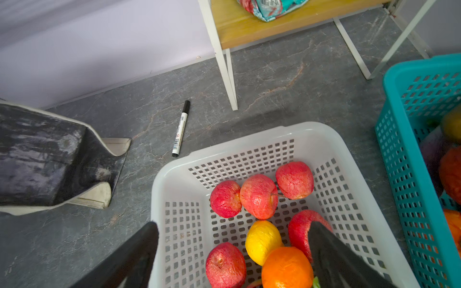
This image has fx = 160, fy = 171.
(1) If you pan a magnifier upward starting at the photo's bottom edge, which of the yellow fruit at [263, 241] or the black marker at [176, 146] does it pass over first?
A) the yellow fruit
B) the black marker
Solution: A
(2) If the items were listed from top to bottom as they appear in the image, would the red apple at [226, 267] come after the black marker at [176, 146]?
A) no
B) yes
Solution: B
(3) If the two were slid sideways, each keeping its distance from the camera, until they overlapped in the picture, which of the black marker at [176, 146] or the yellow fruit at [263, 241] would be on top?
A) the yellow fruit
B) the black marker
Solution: A
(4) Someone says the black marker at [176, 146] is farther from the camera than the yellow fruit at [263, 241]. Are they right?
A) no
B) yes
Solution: B
